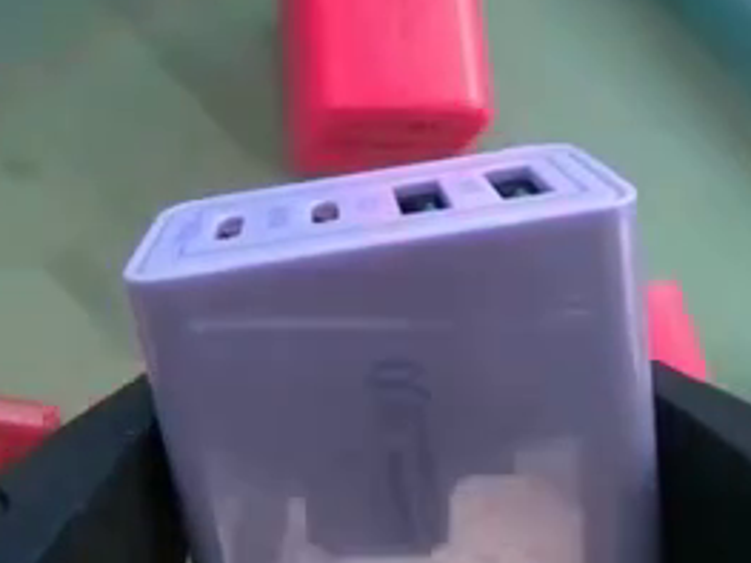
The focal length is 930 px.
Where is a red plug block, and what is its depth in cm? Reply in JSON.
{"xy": [384, 7], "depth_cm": 15.4}
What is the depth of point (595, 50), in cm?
20.0
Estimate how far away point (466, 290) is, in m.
0.080
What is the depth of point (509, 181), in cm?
9.1
